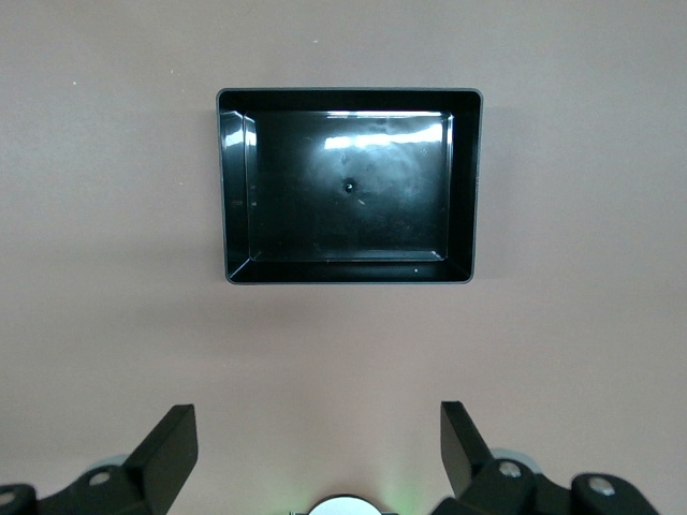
Q: What's the camera's distance to the box at pixel x=468, y=184? Measure in inches.
A: 21.7 inches
Q: What distance separates the point at x=83, y=67 from the camera? Measure in inches.
A: 22.7 inches
Q: Determine the distance from the box at pixel x=468, y=184 to the point at x=609, y=423. Measure in inches.
A: 18.7 inches
Q: Measure the straight-line distance from the point at x=181, y=285 to the point at x=156, y=130. Measure in inches.
A: 9.1 inches
Q: Work out how far the point at x=609, y=423 is from the camera's viewpoint. Measure in inches.
A: 26.6 inches
Q: I need the actual distance from the point at x=126, y=223 to the point at x=6, y=200, not the on-screen one. Measure in inches.
A: 7.0 inches
